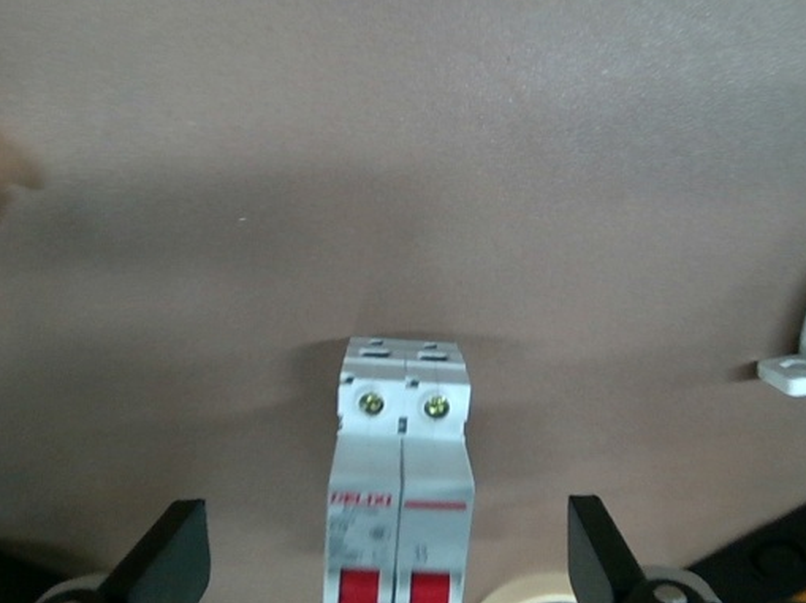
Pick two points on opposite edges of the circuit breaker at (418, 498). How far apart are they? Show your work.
Real span ~ 3.6 cm
Opposite edges: (328, 492), (474, 502)
Span in the image = sqrt((474 - 328)**2 + (502 - 492)**2) = 146 px
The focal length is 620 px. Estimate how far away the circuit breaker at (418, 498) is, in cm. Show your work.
Depth = focal length * real span / span in the image = 620 * 3.6 / 146 = 15.3 cm
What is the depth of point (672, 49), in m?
0.185
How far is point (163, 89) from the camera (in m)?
0.183
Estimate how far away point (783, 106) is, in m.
0.191
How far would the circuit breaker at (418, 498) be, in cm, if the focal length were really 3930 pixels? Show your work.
Depth = focal length * real span / span in the image = 3930 * 3.6 / 146 = 96.9 cm
